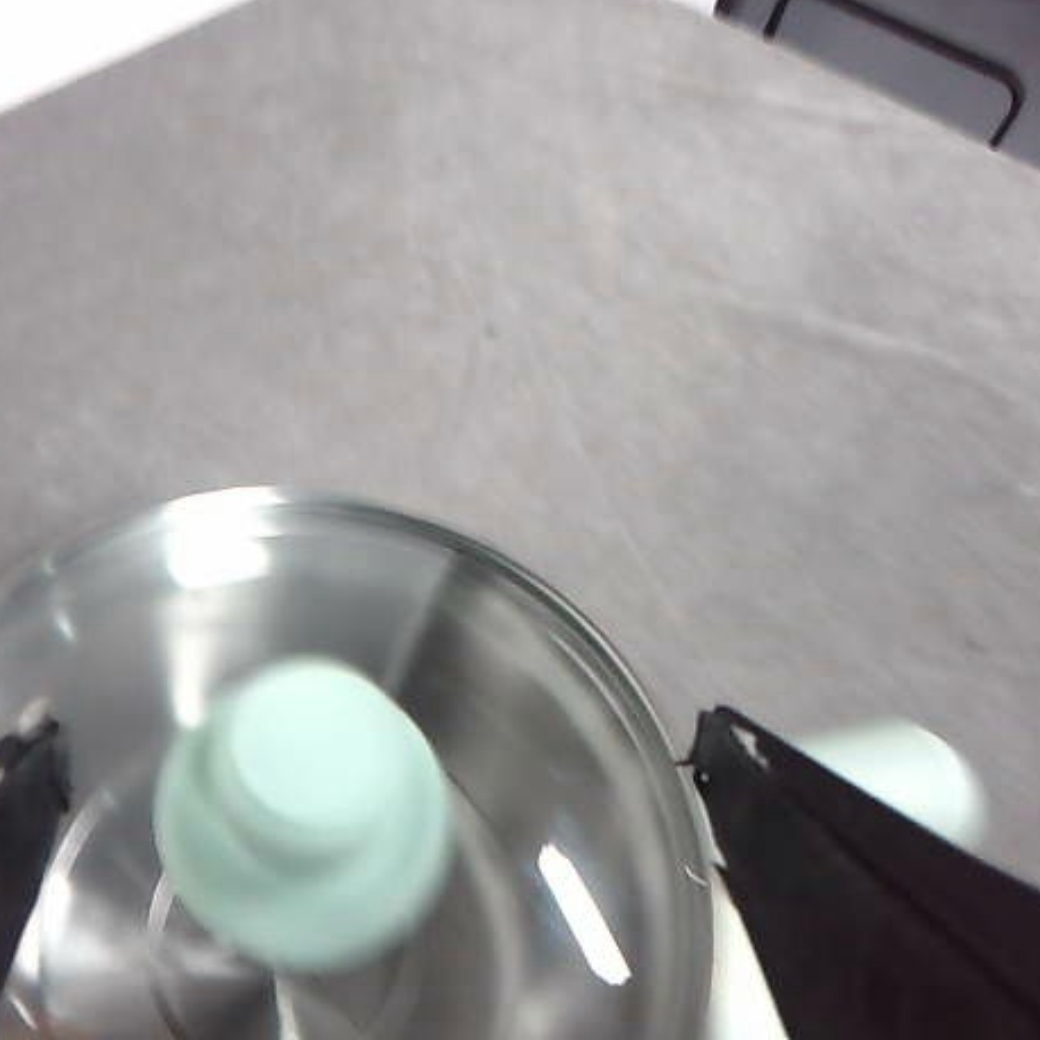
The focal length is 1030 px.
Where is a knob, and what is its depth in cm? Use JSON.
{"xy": [304, 805], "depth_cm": 15.3}
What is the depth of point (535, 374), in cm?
48.3
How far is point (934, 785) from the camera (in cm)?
24.2
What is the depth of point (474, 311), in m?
0.505
